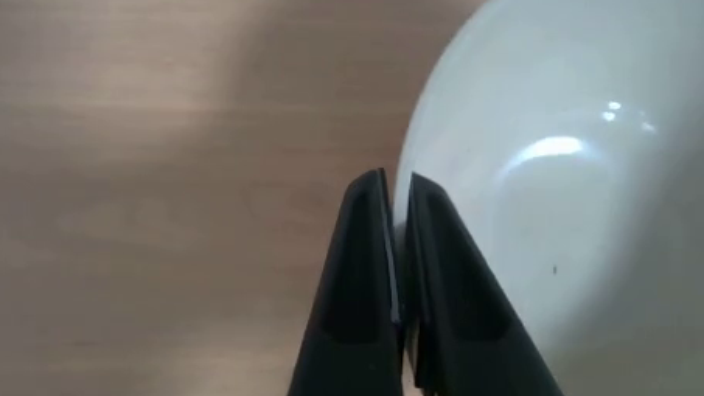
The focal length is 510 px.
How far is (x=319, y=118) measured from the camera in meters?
0.192

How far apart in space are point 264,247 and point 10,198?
8.4 cm

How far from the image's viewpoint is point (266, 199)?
0.588 feet

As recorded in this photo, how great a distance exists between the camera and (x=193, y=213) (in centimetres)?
17.3

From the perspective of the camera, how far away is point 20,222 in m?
0.164

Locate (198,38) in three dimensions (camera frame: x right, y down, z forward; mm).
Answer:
(-58, -60, 193)

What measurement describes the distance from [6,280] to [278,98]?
108 mm

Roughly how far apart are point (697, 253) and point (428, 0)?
13.9 cm

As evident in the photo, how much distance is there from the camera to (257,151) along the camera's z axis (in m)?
0.184

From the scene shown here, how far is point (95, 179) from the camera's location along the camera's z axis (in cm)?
17.2

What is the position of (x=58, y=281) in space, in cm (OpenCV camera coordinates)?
(-9.3, 2.7, 16.0)

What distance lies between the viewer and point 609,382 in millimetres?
150

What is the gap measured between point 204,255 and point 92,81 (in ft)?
0.246

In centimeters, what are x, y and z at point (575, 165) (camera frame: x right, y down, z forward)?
(7.1, -1.0, 16.1)

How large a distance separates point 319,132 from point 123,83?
0.072 metres

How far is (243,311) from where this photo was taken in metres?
0.167

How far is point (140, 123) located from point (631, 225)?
0.555 feet

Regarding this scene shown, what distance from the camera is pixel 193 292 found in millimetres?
166
